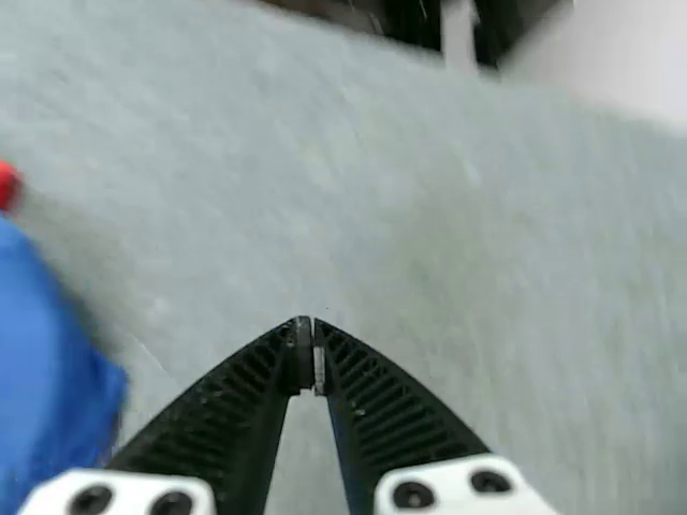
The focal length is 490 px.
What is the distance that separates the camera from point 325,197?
37.3 cm

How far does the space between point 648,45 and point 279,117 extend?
0.608 m

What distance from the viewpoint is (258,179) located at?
36.7 cm

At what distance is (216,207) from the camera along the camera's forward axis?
353 millimetres

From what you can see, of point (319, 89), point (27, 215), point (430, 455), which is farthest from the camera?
point (319, 89)

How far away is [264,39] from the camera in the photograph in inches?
15.93

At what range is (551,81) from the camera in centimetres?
85.6

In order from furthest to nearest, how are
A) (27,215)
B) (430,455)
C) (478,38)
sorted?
1. (478,38)
2. (27,215)
3. (430,455)

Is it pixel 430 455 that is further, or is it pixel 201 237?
pixel 201 237

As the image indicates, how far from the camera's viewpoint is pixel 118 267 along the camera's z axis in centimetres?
32.6

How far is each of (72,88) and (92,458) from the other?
0.840ft

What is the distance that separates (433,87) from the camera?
1.391 feet

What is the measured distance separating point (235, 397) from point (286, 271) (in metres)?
0.253

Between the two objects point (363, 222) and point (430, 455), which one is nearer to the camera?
point (430, 455)

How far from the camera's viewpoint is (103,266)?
1.062 ft

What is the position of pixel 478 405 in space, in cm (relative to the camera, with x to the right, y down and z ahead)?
(10.3, 10.7, 34.4)

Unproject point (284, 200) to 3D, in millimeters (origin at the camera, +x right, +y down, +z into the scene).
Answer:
(-35, -39, 367)

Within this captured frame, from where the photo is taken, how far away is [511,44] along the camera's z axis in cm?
92.0

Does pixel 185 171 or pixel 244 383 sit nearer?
pixel 244 383

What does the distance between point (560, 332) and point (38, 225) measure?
0.381 metres

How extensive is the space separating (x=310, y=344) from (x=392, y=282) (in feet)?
0.803

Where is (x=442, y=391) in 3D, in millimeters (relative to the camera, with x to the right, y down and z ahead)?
(78, 97, 343)

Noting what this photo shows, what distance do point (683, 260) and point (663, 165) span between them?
0.301ft
